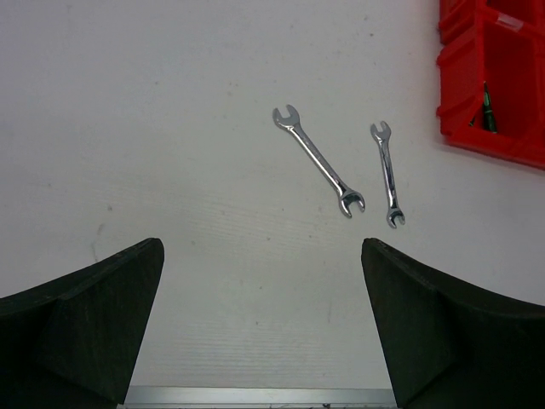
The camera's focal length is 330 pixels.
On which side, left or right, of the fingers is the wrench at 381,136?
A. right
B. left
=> A
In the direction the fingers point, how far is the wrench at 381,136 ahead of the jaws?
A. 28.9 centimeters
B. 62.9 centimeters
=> A
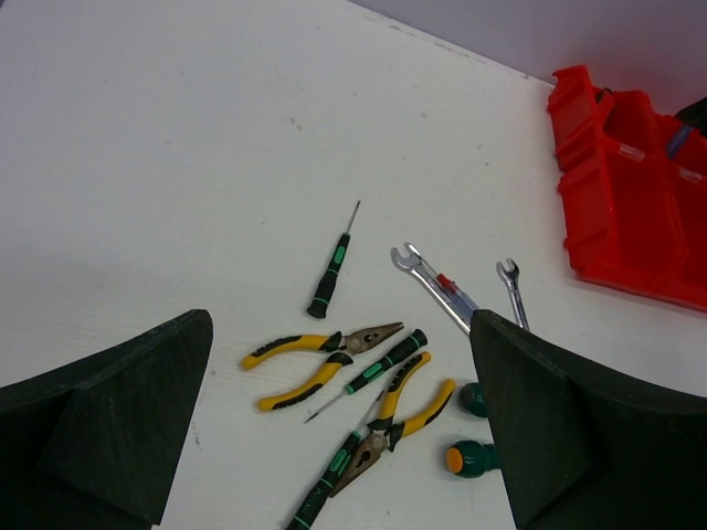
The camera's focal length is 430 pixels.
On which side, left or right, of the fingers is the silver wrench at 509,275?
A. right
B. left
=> A
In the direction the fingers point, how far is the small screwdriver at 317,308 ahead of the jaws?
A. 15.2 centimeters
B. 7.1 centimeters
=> A
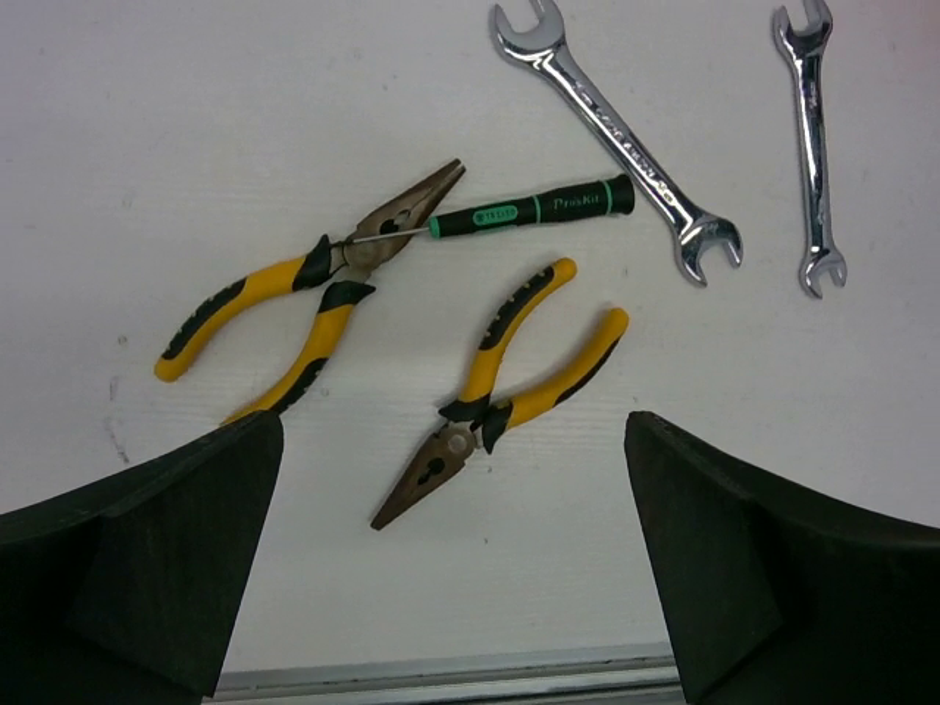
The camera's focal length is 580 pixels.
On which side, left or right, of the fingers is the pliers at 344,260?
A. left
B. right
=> A
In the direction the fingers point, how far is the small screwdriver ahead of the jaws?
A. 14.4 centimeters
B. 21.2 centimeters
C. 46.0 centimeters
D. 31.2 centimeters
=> A
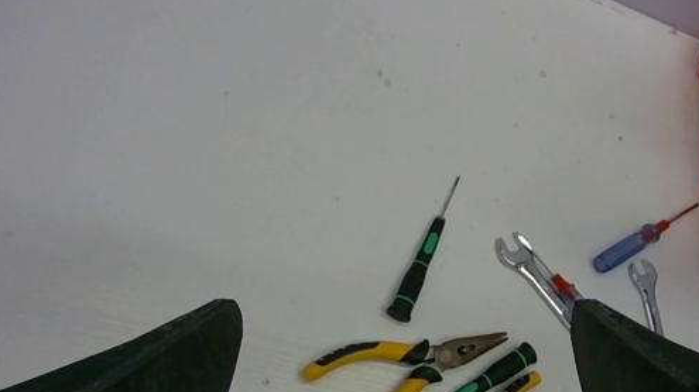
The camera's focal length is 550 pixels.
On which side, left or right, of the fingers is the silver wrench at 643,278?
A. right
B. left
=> A
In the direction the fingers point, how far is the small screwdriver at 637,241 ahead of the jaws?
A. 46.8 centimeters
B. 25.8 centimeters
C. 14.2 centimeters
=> B
